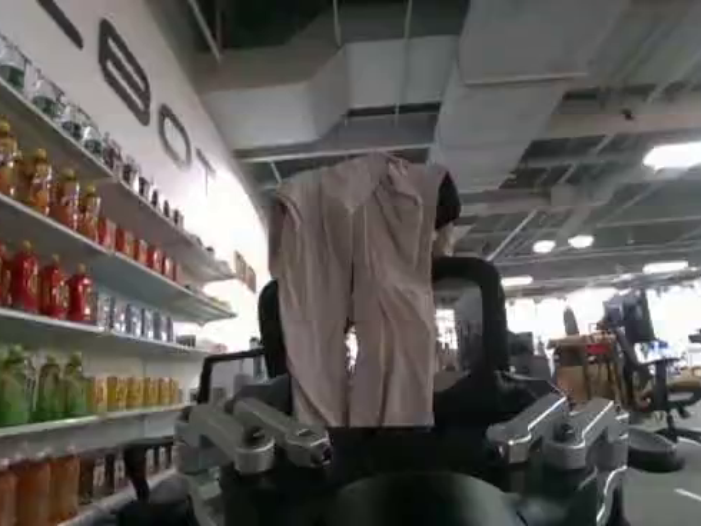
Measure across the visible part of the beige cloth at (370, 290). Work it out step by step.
True size ~ 25.4 cm
Edges: (279, 286), (432, 294)
Size in pixels = sqrt((432 - 279)**2 + (294 - 286)**2) = 153 px
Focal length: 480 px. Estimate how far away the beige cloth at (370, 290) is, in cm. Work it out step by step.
Distance = focal length * true size / size in pixels = 480 * 25.4 / 153 = 79.7 cm
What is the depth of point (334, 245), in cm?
82.1
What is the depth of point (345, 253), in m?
0.812
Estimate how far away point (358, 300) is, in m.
0.792
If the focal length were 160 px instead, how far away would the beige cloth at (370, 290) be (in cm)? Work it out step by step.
Distance = focal length * true size / size in pixels = 160 * 25.4 / 153 = 26.6 cm
